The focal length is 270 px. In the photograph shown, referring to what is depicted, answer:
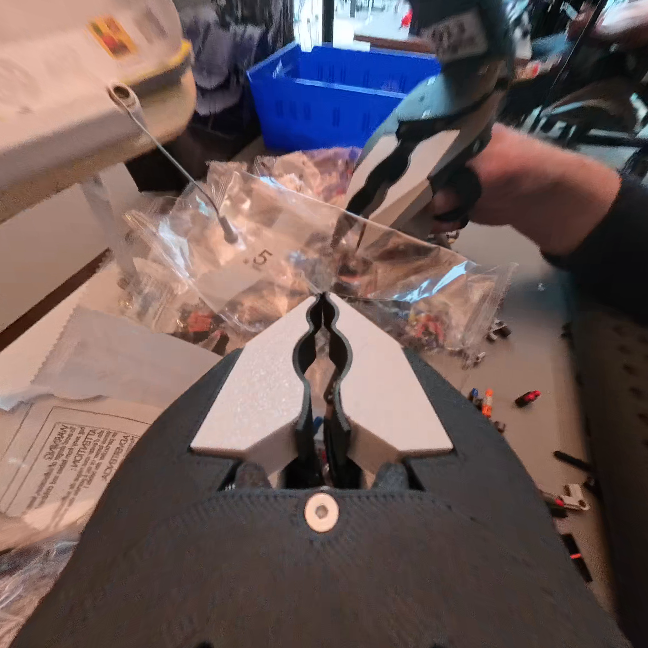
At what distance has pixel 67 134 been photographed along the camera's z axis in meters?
0.125

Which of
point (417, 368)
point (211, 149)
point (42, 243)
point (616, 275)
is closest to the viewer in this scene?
point (417, 368)

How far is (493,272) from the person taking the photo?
0.299m

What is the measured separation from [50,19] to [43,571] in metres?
0.278

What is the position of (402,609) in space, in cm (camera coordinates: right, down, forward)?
(1.1, 4.1, 3.9)

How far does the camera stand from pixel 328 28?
1.127m

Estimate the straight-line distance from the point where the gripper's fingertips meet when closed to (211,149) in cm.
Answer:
41.0

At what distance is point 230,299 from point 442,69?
253mm

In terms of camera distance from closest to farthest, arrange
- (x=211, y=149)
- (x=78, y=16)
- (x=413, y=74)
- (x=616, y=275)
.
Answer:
1. (x=78, y=16)
2. (x=616, y=275)
3. (x=211, y=149)
4. (x=413, y=74)

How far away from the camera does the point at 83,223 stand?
1.169ft

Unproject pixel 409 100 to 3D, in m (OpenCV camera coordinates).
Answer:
(0.069, -0.180, 0.219)

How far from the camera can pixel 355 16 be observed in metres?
4.089

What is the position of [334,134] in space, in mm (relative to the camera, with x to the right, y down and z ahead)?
(16, -303, 434)

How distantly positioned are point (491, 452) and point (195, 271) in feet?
0.881

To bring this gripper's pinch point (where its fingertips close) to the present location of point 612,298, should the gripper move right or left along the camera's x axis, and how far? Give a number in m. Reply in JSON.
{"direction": "right", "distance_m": 0.283}

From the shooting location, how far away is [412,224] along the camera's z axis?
8.20 inches

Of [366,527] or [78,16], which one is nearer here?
[366,527]

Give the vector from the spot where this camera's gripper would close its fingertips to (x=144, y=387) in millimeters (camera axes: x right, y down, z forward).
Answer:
(-128, 60, 42)

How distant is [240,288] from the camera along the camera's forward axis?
0.259 metres

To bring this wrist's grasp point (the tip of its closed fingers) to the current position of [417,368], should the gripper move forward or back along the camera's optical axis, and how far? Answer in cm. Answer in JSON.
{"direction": "back", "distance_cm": 6.5}

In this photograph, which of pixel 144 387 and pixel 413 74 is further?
pixel 413 74

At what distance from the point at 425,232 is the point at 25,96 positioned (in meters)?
0.240

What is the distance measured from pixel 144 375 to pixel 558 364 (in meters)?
0.356

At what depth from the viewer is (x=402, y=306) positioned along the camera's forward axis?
28.3cm

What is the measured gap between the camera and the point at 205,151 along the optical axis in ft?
1.349

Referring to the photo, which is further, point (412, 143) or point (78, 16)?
point (412, 143)

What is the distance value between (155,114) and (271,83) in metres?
0.321
